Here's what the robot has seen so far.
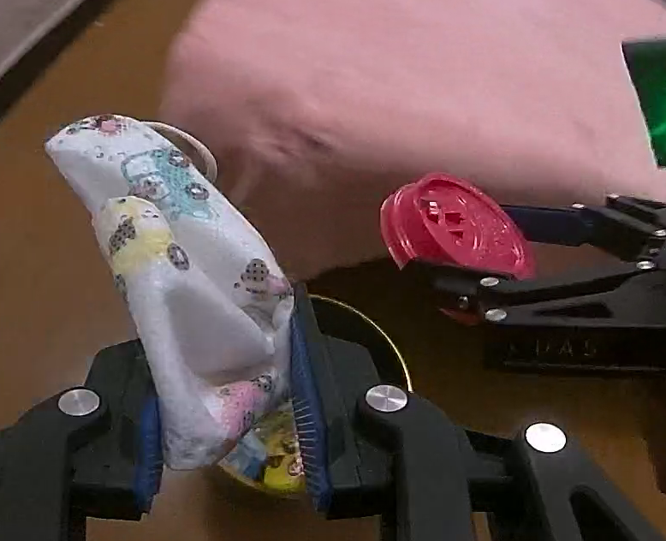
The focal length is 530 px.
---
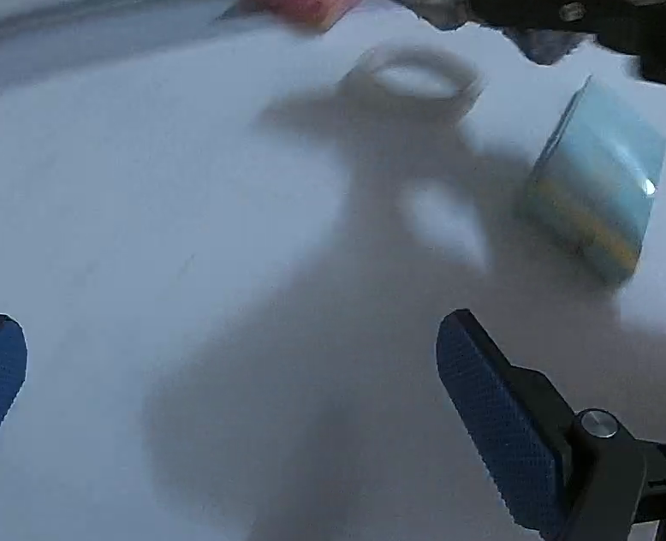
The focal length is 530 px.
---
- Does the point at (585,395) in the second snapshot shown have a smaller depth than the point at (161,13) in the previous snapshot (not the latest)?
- yes
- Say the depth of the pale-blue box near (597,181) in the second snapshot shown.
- about 19.8 centimeters
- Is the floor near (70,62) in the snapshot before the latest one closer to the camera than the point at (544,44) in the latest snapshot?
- no
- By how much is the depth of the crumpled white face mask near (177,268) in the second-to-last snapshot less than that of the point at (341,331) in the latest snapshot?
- 6.4 centimeters
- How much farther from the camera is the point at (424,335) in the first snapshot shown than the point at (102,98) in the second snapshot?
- 75.5 centimeters
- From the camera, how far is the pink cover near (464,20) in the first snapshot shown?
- about 79.9 centimeters
